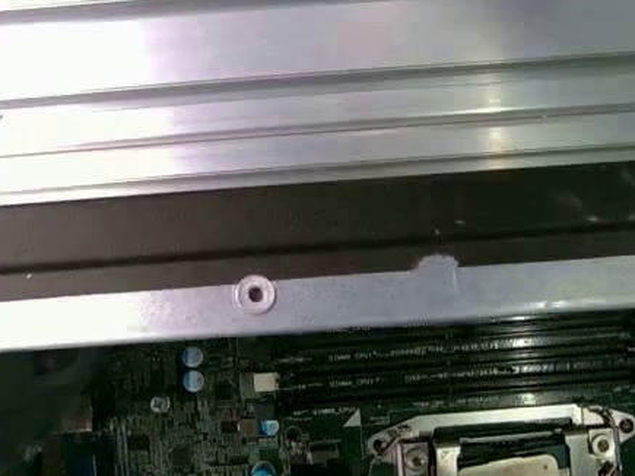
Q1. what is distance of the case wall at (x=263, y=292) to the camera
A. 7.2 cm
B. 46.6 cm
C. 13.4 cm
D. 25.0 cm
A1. A. 7.2 cm

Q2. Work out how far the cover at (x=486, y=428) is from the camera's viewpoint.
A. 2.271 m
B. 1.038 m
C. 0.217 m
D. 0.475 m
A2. C. 0.217 m

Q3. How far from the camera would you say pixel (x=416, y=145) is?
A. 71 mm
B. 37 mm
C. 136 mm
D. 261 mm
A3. D. 261 mm

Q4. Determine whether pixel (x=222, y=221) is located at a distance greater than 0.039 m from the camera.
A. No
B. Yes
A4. B. Yes

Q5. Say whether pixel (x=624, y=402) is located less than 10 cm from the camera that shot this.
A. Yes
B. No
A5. B. No

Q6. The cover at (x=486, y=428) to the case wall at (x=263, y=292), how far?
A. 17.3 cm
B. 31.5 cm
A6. A. 17.3 cm

